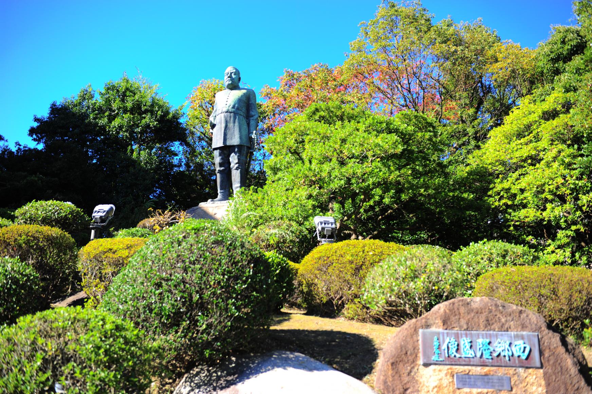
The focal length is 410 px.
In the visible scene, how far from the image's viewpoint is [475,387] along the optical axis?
3.43 metres

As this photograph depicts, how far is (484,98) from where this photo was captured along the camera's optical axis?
18125 millimetres

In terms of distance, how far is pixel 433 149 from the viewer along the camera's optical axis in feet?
37.3

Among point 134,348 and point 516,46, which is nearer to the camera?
point 134,348

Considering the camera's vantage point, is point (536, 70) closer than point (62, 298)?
No

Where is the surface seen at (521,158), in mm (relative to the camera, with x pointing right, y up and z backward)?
(5940, 1016, -10867)

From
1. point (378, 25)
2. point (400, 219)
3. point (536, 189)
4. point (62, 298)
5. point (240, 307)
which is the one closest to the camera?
point (240, 307)

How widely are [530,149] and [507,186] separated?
1.08m

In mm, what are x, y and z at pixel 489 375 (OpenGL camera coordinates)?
(1621, -1490, -3449)

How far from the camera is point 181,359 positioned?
11.9 feet

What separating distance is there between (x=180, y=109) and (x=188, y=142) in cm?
170

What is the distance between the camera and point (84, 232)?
11.3m

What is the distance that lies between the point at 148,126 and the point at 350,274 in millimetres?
16128

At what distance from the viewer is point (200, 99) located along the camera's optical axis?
20469 mm

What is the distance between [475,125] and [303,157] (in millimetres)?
10061

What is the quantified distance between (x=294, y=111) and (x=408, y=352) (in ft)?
53.8

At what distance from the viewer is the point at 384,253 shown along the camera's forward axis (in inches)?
226

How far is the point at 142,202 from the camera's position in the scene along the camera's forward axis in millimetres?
17531

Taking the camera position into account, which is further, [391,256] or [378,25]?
[378,25]

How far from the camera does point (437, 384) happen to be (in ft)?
11.3

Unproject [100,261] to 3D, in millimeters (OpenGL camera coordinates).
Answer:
(-2947, -967, -6227)

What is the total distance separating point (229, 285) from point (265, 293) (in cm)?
39

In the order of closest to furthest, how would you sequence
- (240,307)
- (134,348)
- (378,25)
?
(134,348), (240,307), (378,25)
